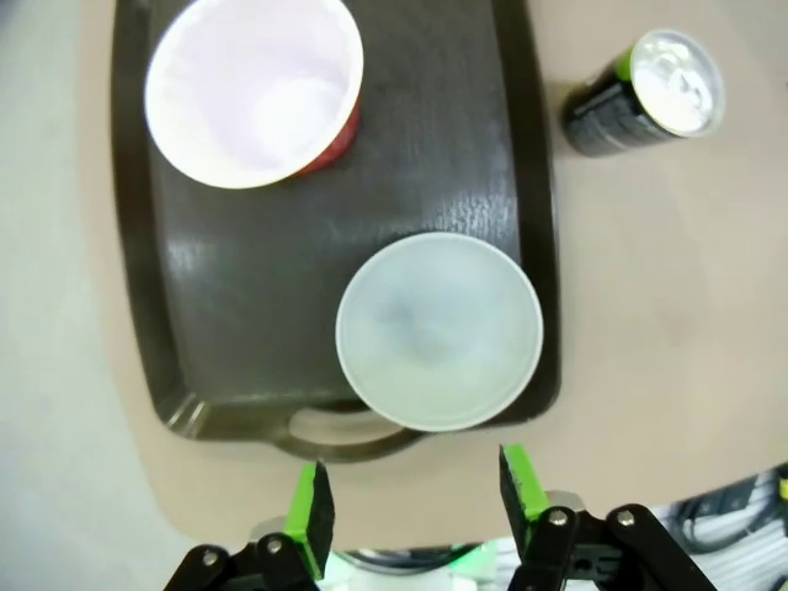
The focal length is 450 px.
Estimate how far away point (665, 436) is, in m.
0.300
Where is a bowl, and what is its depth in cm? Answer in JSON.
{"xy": [441, 330], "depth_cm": 29.0}
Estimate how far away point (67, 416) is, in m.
0.346
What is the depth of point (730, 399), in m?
0.291
